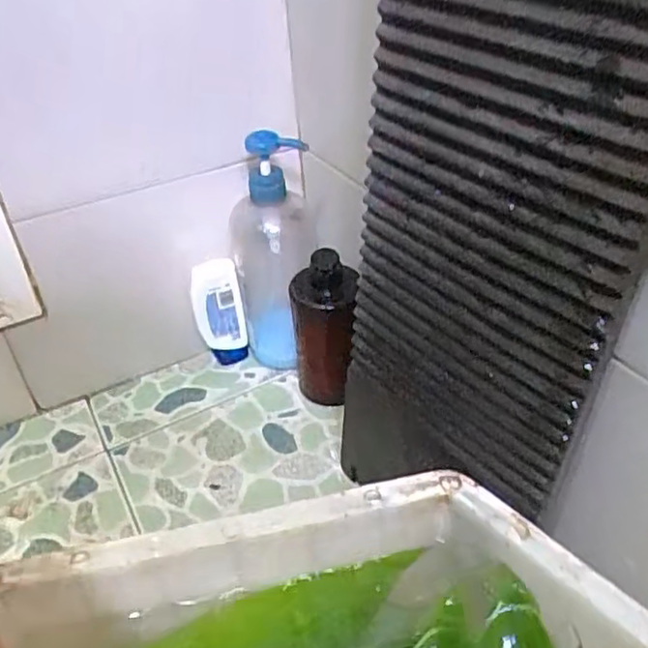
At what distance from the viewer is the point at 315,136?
0.812m

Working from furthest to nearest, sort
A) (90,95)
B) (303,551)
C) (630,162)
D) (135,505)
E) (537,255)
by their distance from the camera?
(90,95) > (135,505) > (303,551) > (537,255) > (630,162)

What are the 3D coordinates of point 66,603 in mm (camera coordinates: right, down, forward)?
(-169, 183, 428)

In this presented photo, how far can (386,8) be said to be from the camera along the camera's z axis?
0.385 metres

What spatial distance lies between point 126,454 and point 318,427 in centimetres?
19.3

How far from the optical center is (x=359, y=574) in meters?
0.462

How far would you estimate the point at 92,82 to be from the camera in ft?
2.231

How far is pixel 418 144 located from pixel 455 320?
11.3cm

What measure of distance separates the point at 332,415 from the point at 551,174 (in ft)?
1.311

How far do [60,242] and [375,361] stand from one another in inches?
14.23

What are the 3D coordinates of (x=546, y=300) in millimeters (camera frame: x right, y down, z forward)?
(123, -13, 362)

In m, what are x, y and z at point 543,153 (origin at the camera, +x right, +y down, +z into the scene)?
(0.111, -0.086, 0.331)

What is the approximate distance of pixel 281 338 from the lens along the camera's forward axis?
2.417ft

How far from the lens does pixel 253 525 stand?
1.436 ft

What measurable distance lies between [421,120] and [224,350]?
0.418 metres

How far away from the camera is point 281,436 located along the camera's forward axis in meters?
0.659

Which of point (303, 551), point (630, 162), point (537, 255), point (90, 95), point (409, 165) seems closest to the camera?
point (630, 162)

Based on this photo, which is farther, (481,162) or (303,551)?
(303,551)

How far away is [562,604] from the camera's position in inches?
15.68

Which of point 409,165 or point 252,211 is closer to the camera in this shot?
point 409,165

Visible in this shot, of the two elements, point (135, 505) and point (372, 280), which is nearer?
point (372, 280)

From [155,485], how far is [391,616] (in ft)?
0.904

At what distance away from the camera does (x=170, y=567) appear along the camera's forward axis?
43.3cm
